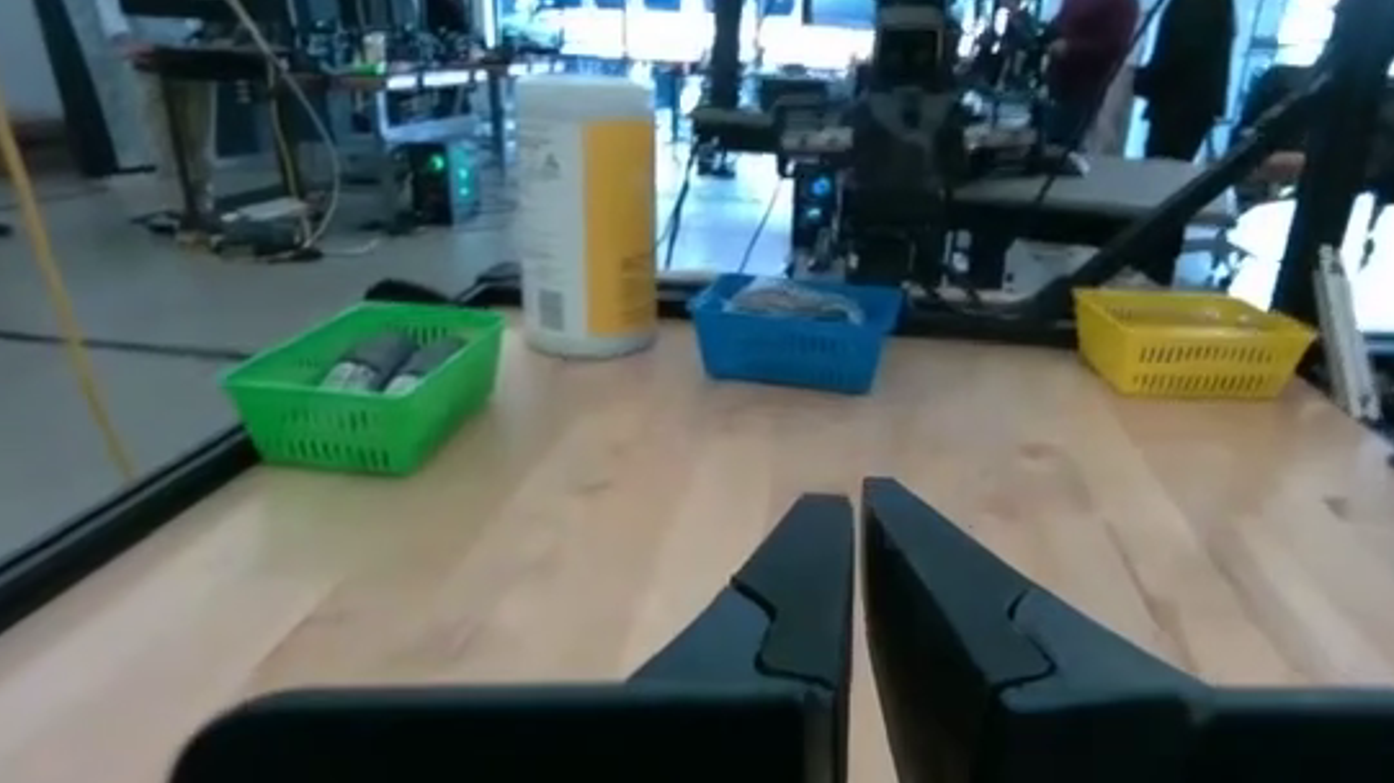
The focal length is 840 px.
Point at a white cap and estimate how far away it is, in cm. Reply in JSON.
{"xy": [583, 99], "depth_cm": 58.0}
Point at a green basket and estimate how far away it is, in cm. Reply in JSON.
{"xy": [372, 364], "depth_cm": 52.9}
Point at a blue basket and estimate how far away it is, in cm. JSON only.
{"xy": [797, 330], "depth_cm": 59.6}
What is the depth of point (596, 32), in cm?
387.7
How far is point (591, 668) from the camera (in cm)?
33.4
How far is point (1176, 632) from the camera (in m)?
0.364
